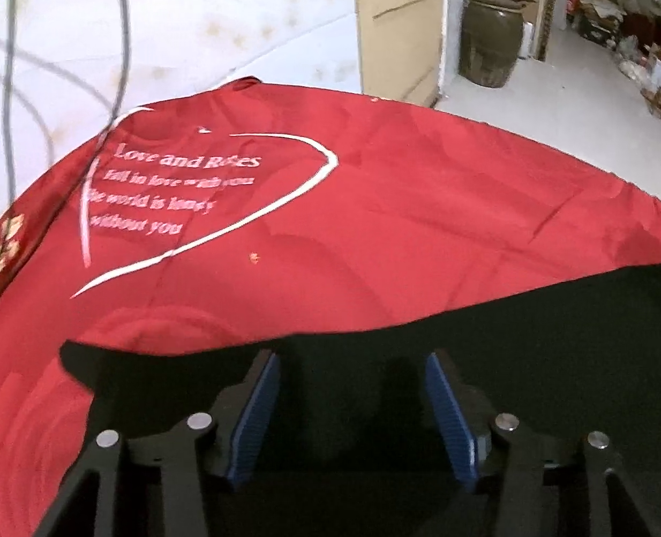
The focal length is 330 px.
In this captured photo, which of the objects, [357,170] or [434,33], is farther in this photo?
[434,33]

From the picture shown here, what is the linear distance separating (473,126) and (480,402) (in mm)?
270

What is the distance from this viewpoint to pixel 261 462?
0.118 meters

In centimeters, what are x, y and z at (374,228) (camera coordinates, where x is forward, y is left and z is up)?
(18.7, -2.5, 2.3)

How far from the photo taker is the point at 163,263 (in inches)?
7.45

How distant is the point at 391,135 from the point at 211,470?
276 millimetres

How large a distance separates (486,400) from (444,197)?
0.150 m

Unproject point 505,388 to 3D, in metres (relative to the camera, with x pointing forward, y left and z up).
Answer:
(0.119, -0.074, -0.052)

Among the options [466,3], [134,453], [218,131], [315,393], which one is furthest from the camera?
[466,3]

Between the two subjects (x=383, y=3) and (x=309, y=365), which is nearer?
(x=309, y=365)

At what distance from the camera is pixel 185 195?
0.221 m

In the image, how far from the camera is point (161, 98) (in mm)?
302

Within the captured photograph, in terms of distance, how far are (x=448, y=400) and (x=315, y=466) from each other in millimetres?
64

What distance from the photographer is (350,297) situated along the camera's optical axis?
0.165 metres

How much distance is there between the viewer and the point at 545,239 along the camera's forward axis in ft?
0.563

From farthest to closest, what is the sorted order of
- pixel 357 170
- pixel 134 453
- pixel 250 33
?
pixel 250 33, pixel 357 170, pixel 134 453

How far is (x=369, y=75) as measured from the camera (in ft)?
2.349

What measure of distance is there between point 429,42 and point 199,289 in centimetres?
131.0

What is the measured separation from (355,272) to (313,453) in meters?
0.093

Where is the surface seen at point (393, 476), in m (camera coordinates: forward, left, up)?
(0.108, -0.024, -0.081)

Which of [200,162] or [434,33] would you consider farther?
[434,33]

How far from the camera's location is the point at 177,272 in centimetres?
18.5

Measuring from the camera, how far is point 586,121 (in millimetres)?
1234
